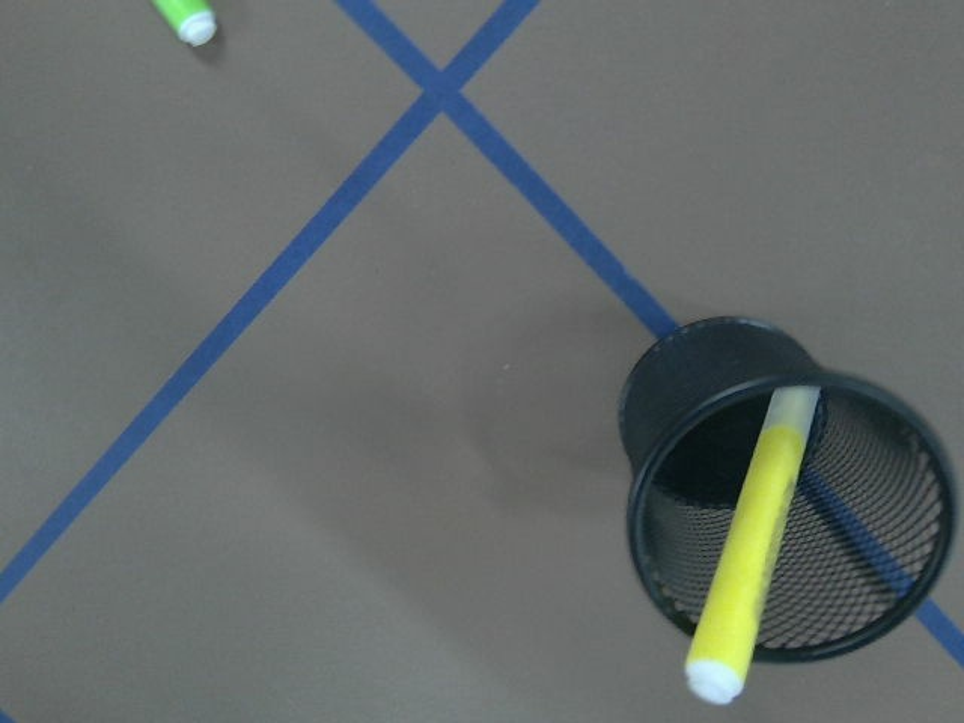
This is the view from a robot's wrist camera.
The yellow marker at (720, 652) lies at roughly 191 millimeters from the camera.
